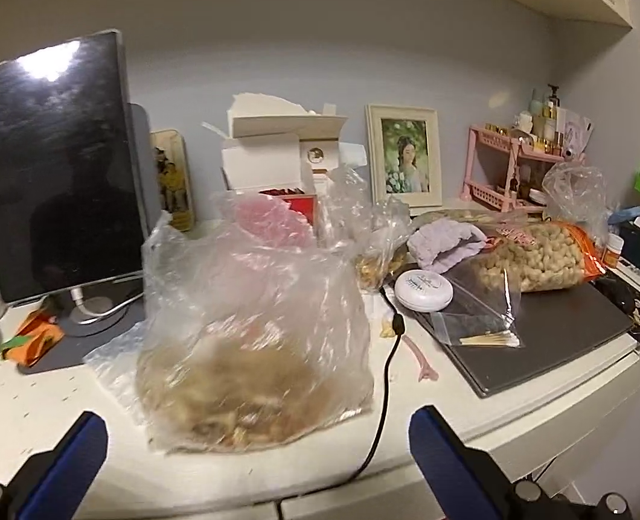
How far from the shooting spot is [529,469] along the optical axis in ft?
1.34

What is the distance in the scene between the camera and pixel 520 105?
2.860 ft

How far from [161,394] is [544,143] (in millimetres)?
974

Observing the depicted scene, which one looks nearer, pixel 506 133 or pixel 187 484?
pixel 187 484

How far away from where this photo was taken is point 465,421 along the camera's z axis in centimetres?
31.1

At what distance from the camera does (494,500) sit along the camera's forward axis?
0.06 meters

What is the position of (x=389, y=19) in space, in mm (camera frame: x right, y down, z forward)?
(172, -527, 676)

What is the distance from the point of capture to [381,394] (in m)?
0.34

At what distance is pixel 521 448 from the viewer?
0.34 m

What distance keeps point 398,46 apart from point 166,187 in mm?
584

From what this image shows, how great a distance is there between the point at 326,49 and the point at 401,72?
0.585 ft

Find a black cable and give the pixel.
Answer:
(397,326)

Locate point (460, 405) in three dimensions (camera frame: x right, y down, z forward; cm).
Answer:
(14.4, 13.6, 32.8)

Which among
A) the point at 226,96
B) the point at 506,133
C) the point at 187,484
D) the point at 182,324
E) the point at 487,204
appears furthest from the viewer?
the point at 487,204

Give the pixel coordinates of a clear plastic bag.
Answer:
[255,337]

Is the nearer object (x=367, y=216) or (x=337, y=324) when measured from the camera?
(x=337, y=324)

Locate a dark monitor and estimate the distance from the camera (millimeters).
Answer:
[58, 168], 351 millimeters

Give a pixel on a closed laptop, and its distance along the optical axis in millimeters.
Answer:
[544, 337], 394 millimeters

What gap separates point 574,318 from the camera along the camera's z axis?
43.2 centimetres

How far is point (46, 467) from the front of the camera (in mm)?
58

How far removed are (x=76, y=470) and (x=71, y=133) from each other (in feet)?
1.38
